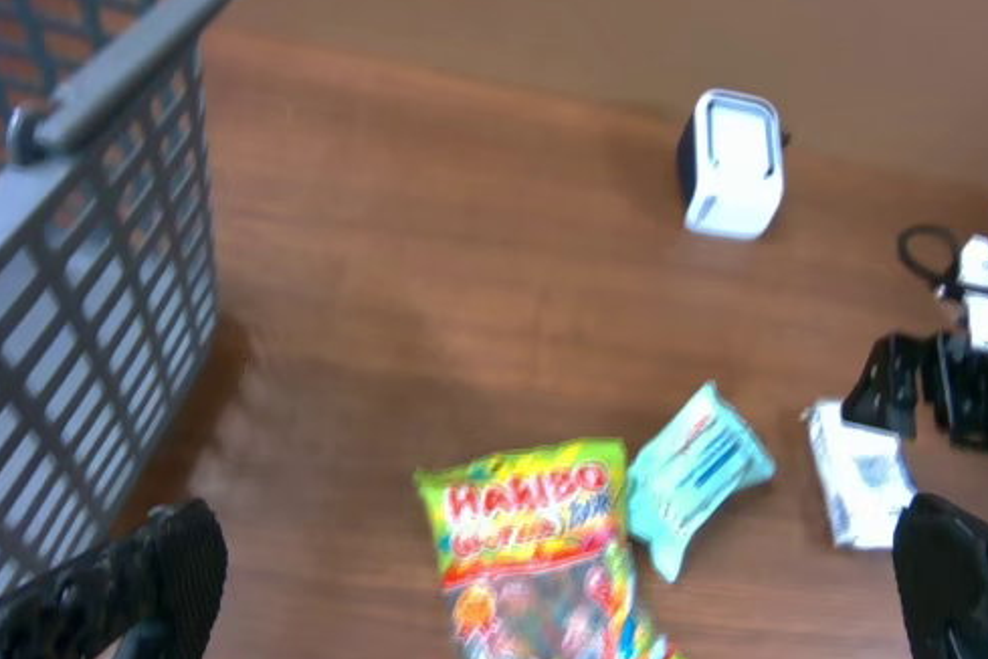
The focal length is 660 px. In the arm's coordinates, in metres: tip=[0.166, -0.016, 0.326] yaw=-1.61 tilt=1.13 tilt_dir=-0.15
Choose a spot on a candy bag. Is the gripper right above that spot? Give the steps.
Candy bag: at (528, 504)
Where the gripper would land: below the image
Error right in the image ≈ 0.051 m
Error up in the image ≈ 0.121 m
Image right, in the arm's axes = (cos(yaw), sin(yaw)) = (cos(-1.61), sin(-1.61)) = (-0.039, -0.999)
Image up, in the arm's axes = (-sin(yaw), cos(yaw)) = (0.999, -0.039)
Move = error right × image right + error up × image up = 0.051 × (-0.039, -0.999) + 0.121 × (0.999, -0.039) = (0.119, -0.056) m
New position = tip + move = (0.166, -0.016) + (0.119, -0.056) = (0.285, -0.072) m
Distance to move = √(0.119² + (-0.056)²) = 0.132 m
Lined up (within 0.02 m)? 0.132 ≥ 0.02, so no
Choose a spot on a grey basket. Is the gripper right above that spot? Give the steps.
Grey basket: at (65, 269)
Where the gripper would land: below the image
Error right in the image ≈ -0.157 m
Error up in the image ≈ 0.122 m
Image right, in the arm's axes = (cos(yaw), sin(yaw)) = (cos(-1.61), sin(-1.61)) = (-0.039, -0.999)
Image up, in the arm's axes = (-sin(yaw), cos(yaw)) = (0.999, -0.039)
Move = error right × image right + error up × image up = -0.157 × (-0.039, -0.999) + 0.122 × (0.999, -0.039) = (0.128, 0.152) m
New position = tip + move = (0.166, -0.016) + (0.128, 0.152) = (0.294, 0.136) m
Distance to move = √(0.128² + 0.152²) = 0.199 m
Lined up (within 0.02 m)? 0.199 ≥ 0.02, so no
